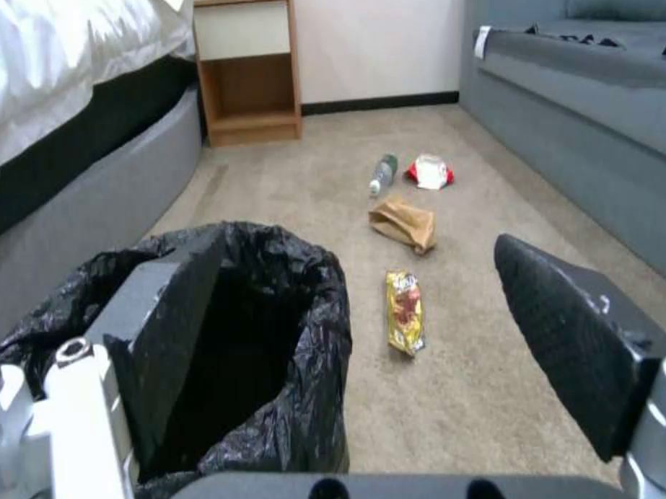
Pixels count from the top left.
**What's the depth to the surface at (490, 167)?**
1210 millimeters

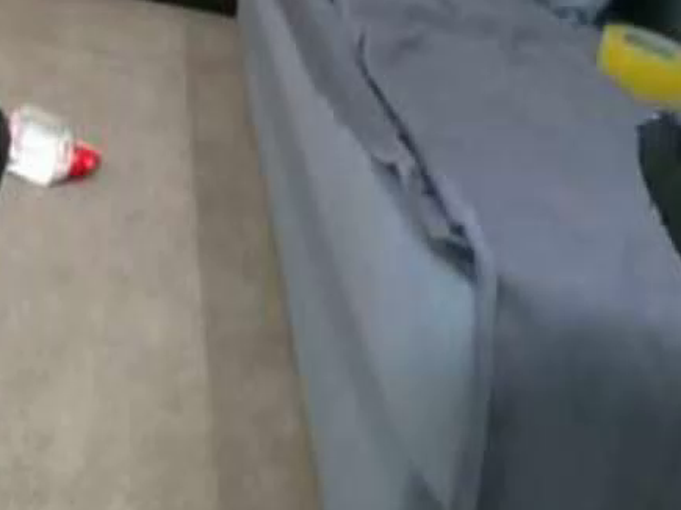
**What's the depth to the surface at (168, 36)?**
1703 millimeters

